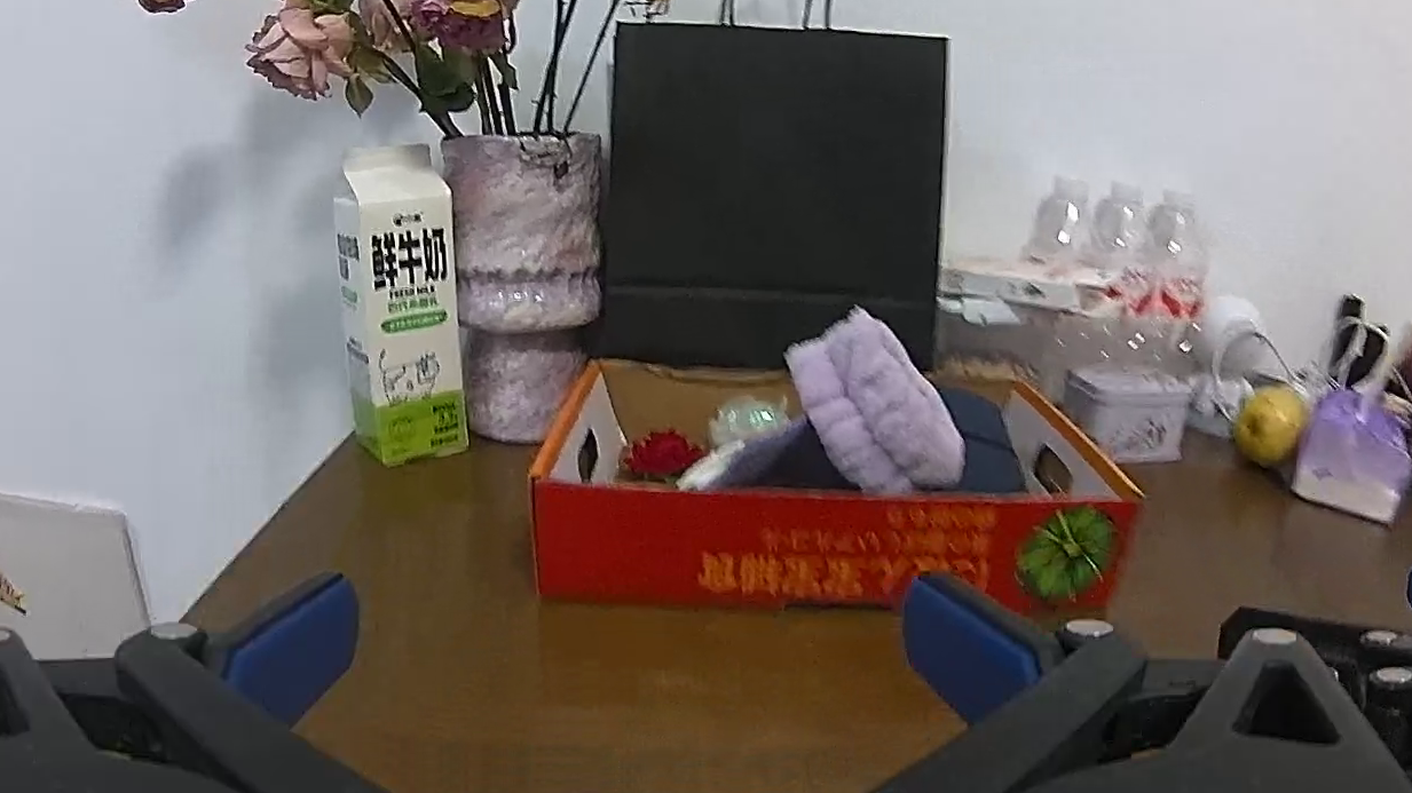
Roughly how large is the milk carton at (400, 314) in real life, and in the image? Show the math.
True size ≈ 23.5 cm
Opposite edges: (388, 146), (411, 458)
Size in the image = √((411 - 388)² + (458 - 146)²) = 313 px
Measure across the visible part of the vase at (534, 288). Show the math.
True size ≈ 10.8 cm
Opposite edges: (458, 290), (600, 288)
Size in the image = √((600 - 458)² + (290 - 288)²) = 142 px
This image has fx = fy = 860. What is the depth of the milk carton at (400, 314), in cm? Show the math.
Distance = focal length × true size / size in the image = 860 × 23.5 / 313 = 64.6 cm
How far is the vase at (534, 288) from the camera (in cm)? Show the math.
Distance = focal length × true size / size in the image = 860 × 10.8 / 142 = 65.4 cm
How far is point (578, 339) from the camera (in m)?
0.670
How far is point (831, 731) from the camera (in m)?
0.340
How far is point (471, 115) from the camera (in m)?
0.631
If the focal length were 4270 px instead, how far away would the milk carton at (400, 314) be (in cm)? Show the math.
Distance = focal length × true size / size in the image = 4270 × 23.5 / 313 = 320.6 cm
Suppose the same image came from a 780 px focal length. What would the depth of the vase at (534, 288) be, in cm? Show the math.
Distance = focal length × true size / size in the image = 780 × 10.8 / 142 = 59.3 cm
